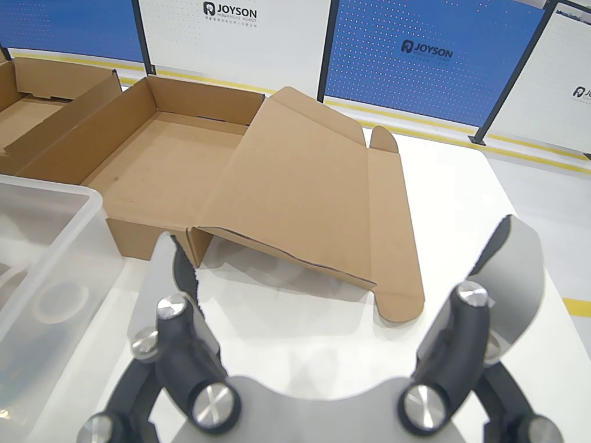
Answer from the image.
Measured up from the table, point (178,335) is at 20.3 cm.
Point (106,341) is 0.0 cm above the table.
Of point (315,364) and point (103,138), point (315,364) is lower.
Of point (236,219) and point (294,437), point (294,437) is higher.
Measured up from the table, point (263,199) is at 5.7 cm.
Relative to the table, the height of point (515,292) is 22.0 cm.
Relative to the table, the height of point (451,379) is 21.6 cm.
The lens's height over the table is 28.4 cm.
